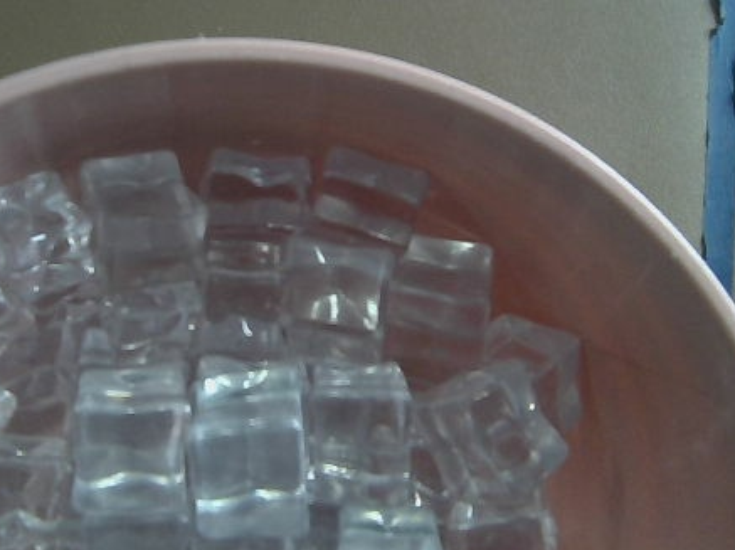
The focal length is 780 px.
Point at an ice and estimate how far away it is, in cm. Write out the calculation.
Location: (246, 449)
Opposite edges: (248, 364), (248, 535)
Size in pixels = 535 - 364 = 171 px
True size ~ 3.5 cm
Distance from the camera = focal length * true size / size in pixels = 780 * 3.5 / 171 = 16.0 cm
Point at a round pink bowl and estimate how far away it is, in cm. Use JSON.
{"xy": [683, 507], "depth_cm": 16.0}
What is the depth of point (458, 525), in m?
0.17
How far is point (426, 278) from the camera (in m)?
0.17
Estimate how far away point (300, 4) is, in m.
0.22
